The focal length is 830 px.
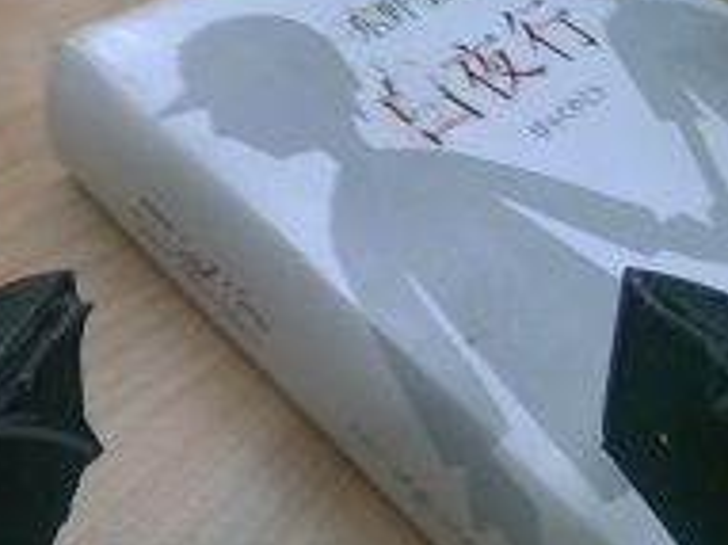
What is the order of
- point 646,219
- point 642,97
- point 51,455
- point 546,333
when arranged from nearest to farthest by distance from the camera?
point 51,455 < point 546,333 < point 646,219 < point 642,97

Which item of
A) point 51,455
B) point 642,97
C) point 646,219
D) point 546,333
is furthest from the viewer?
point 642,97

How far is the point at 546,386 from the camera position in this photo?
0.440 ft

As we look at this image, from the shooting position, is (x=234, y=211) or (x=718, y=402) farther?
(x=234, y=211)

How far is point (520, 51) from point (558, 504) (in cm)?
10.5

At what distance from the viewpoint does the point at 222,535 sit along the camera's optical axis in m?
0.145

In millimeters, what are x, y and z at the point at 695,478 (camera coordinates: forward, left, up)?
(83, -31, -20)

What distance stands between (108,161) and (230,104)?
28 millimetres

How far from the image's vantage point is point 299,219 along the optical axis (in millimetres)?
143

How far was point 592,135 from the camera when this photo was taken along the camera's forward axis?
0.577ft

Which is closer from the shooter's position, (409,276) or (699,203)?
(409,276)

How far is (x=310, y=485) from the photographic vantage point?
155 mm

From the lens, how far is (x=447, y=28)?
0.188 metres

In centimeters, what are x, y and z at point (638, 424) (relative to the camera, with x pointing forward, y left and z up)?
(9.3, -2.9, -1.6)

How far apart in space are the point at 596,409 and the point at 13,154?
0.139 metres

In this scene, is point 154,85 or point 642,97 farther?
point 642,97

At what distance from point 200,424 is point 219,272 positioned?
30 millimetres

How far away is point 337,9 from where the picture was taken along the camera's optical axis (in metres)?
0.182

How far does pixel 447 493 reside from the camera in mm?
134

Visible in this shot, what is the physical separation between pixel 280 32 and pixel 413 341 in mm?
77

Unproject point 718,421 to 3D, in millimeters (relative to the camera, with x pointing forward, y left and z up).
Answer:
(79, -32, -13)

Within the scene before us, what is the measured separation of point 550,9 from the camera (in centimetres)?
20.2

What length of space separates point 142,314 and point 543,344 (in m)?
0.081
